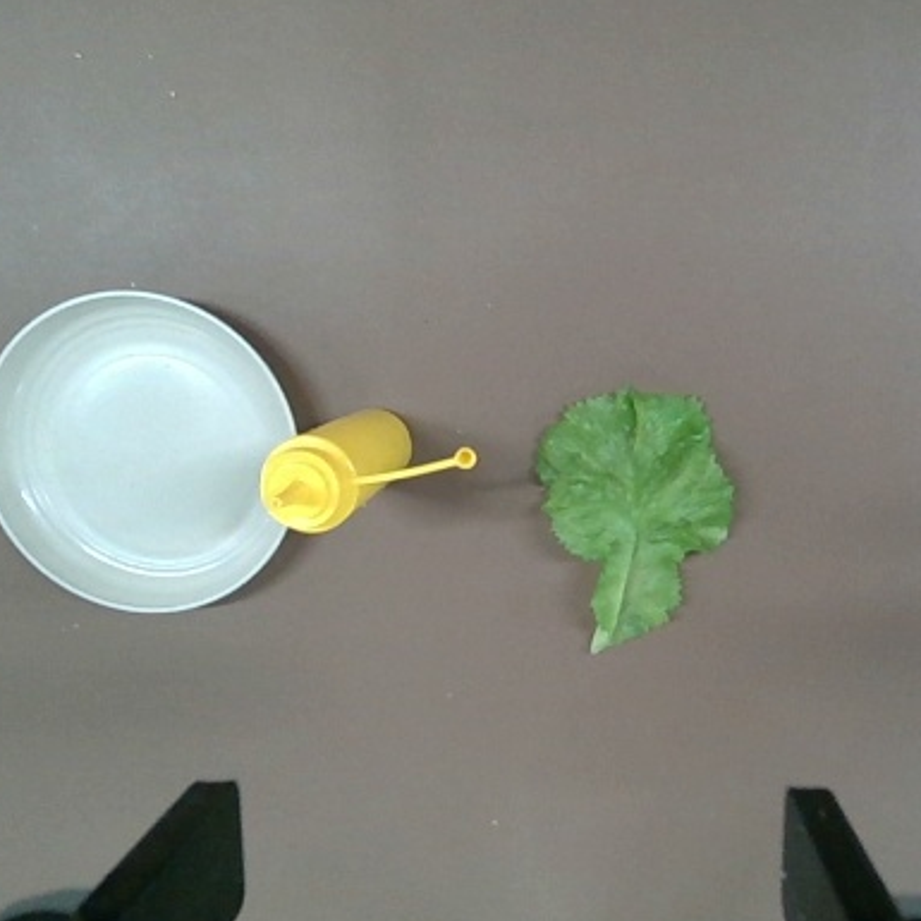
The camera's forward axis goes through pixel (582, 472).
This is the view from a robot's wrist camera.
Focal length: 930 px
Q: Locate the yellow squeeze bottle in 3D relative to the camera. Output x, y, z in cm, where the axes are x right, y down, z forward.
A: (-11.5, -0.2, 43.0)
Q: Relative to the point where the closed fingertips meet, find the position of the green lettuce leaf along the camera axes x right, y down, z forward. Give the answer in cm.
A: (4.5, -5.1, 40.6)
